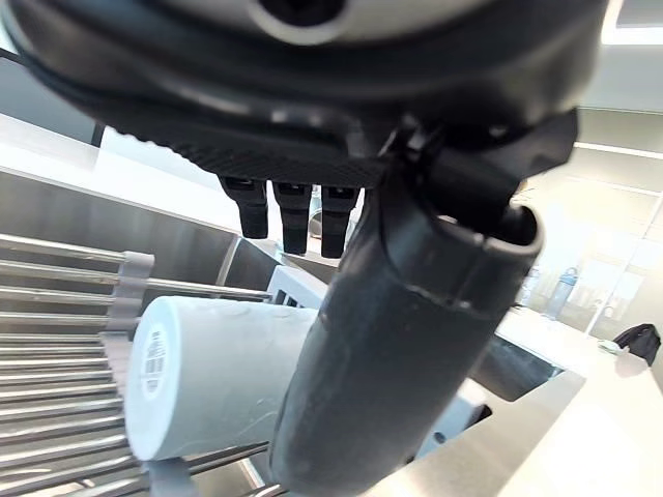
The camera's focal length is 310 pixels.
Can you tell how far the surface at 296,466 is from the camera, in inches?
about 3.1in

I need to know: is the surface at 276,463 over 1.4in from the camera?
yes

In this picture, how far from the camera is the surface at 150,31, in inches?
about 1.6in

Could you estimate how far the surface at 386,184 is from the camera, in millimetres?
about 62mm

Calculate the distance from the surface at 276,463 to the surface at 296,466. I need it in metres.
about 0.009m

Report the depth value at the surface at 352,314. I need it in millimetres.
about 64mm

